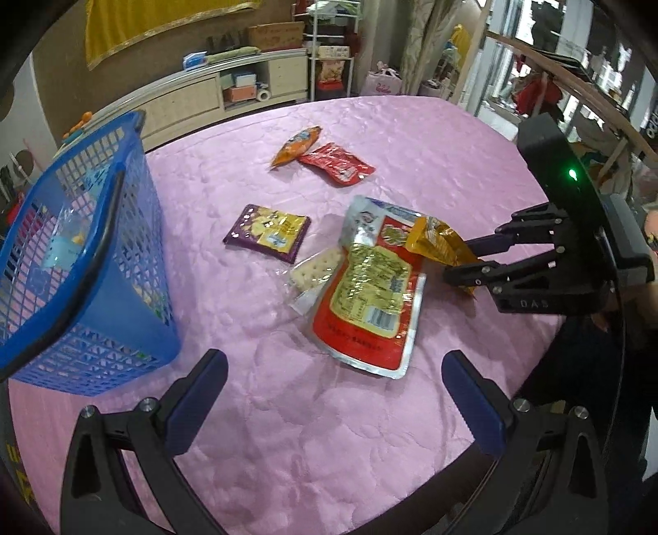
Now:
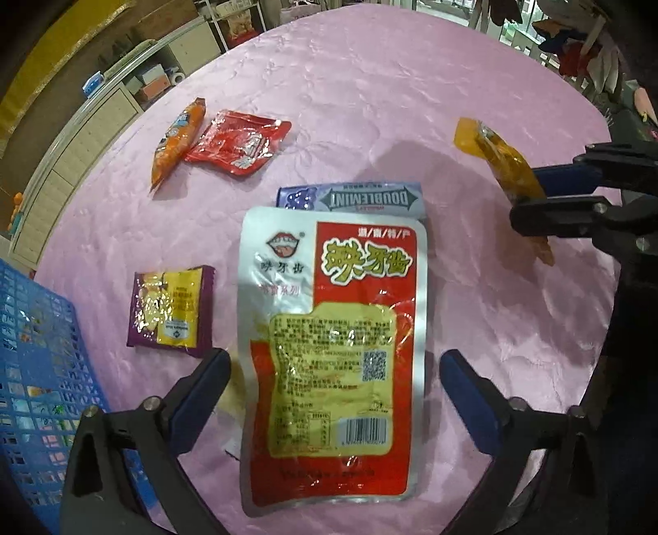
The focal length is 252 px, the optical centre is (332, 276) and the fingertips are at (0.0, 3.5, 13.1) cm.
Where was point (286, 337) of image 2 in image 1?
[357, 253]
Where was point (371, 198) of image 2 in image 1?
[411, 216]
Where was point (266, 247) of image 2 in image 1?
[359, 214]
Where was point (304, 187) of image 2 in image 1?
[378, 201]
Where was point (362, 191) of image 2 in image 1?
[408, 212]
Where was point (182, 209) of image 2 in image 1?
[292, 185]
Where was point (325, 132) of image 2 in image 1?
[392, 182]
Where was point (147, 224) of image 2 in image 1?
[260, 184]
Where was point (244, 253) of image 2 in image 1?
[349, 211]
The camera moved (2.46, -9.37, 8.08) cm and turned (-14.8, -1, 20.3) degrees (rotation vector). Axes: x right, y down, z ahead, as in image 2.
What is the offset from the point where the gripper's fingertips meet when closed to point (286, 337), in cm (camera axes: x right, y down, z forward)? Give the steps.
In image 1: (357, 253)
Lens distortion: small
With the camera's turn undone = (357, 253) rotated by (14.8, 1, -20.3) degrees = (341, 177)
Disparity in y = 177 - 337 = -160 px
Pixels from centre = 177 - 276 = -99 px
Depth = (focal length × move down - pixels from centre × move ahead) / disparity = (252 × (-9.37) - (-99) × 8.08) / (-160) = (-2361.24 - (-799.92)) / (-160) = -1561.32 / (-160) = 9.8 cm
Right of the camera = (x - centre x) × depth / focal length = (286 - 332) × 9.8 / 252 = -1.8 cm
Down from the camera = (y - centre y) × depth / focal length = (337 - 276) × 9.8 / 252 = 2.4 cm
Offset = (right, down, depth) - fingertips = (-1.8, 2.4, 9.8) - (0.0, 3.5, 13.1) = (-1.8, -1.1, -3.3) cm
Is that point where the fingertips would close? no
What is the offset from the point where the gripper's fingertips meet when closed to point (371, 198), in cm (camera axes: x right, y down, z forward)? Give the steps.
In image 1: (411, 216)
Lens distortion: small
With the camera's turn undone = (411, 216) rotated by (14.8, 1, -20.3) degrees = (384, 113)
Disparity in y = 113 - 198 = -85 px
Pixels from centre = 113 - 276 = -163 px
Depth = (focal length × move down - pixels from centre × move ahead) / disparity = (252 × (-9.37) - (-163) × 8.08) / (-85) = (-2361.24 - (-1317.04)) / (-85) = -1044.2 / (-85) = 12.3 cm
Right of the camera = (x - centre x) × depth / focal length = (371 - 332) × 12.3 / 252 = 1.9 cm
Down from the camera = (y - centre y) × depth / focal length = (198 - 276) × 12.3 / 252 = -3.8 cm
Offset = (right, down, depth) - fingertips = (1.9, -3.8, 12.3) - (0.0, 3.5, 13.1) = (1.9, -7.3, -0.8) cm
Is that point where the fingertips would close? no
